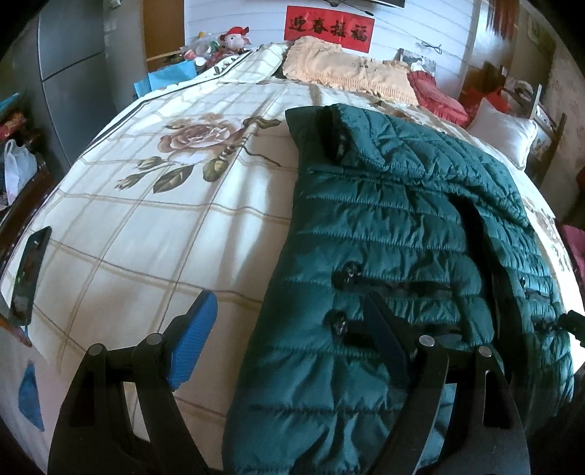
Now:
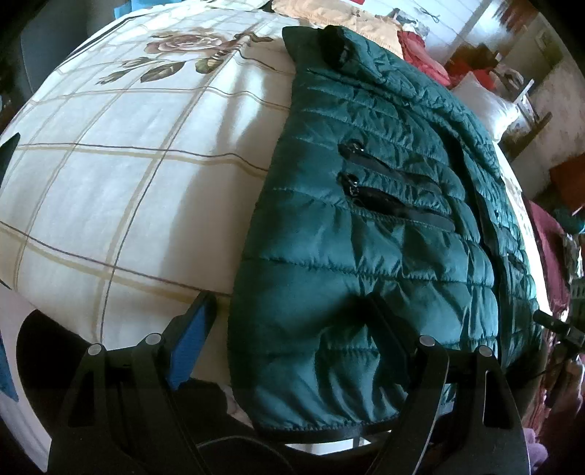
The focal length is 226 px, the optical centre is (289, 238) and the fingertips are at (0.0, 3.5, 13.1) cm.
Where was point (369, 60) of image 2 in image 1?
[369, 146]
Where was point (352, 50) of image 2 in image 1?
[349, 139]
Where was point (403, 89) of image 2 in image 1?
[410, 171]
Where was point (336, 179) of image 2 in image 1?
[323, 322]
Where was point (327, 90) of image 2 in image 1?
[327, 194]
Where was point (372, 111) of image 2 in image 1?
[376, 210]
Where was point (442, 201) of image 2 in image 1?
[449, 308]
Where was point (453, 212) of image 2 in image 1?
[461, 317]
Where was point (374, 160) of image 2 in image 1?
[373, 282]
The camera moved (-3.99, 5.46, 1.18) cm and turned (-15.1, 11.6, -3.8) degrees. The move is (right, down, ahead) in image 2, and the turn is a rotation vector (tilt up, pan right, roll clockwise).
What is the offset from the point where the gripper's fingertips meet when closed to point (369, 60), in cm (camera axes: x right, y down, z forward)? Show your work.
Match in image 1: (369, 146)
Lens distortion: too large to triangulate
Depth by eye ≈ 18.3 cm
Right of the camera ≈ 9.1 cm
Down from the camera ≈ -20.3 cm
From the fingertips = (right, down, depth) − fingertips = (9.1, -20.3, 18.3) − (0.0, 3.5, 13.1) = (9.1, -23.8, 5.2) cm
Would the fingertips close on that exact spot? no
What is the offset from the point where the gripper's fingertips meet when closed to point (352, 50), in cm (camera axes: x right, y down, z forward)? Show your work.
Match in image 1: (349, 139)
Lens distortion: too large to triangulate
Depth by eye ≈ 17.7 cm
Right of the camera ≈ 7.0 cm
Down from the camera ≈ -20.9 cm
From the fingertips = (right, down, depth) − fingertips = (7.0, -20.9, 17.7) − (0.0, 3.5, 13.1) = (7.0, -24.4, 4.6) cm
Would the fingertips close on that exact spot? no
